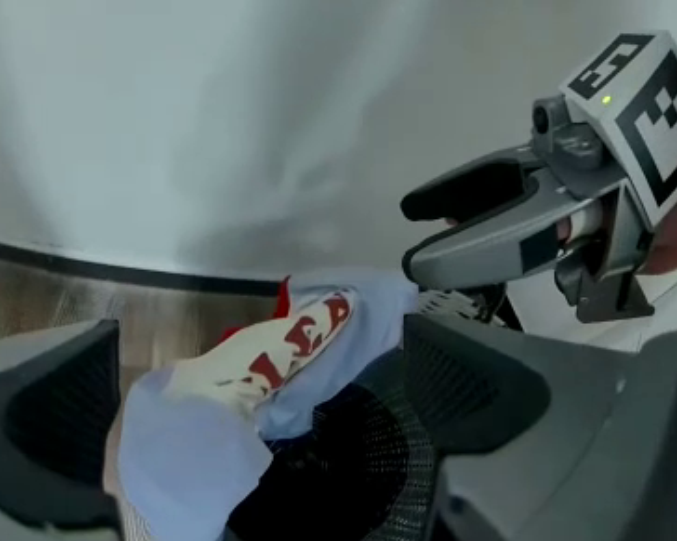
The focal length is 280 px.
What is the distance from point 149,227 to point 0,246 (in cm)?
32.5

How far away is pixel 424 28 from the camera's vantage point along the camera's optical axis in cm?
21.4

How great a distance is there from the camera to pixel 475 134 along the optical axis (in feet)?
1.231

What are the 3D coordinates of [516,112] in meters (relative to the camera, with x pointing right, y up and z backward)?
(0.275, 0.207, -0.357)

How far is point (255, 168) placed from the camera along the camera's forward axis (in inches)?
12.28

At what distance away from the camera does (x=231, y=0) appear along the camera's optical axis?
142mm

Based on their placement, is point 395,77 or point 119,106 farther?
point 395,77

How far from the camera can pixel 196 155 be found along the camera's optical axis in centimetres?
26.9

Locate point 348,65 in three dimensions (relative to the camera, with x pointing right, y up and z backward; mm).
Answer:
(20, 195, -230)

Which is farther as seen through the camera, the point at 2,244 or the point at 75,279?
the point at 75,279

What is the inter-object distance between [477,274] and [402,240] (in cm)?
44.1

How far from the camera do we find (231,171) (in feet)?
1.003

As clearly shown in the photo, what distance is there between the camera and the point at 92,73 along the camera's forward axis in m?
0.145

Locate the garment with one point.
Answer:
(218, 415)

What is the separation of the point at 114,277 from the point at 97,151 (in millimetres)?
312

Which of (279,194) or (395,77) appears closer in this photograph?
(395,77)

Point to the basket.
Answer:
(378, 536)

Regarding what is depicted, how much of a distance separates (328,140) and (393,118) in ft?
0.273

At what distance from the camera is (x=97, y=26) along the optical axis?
0.113 metres
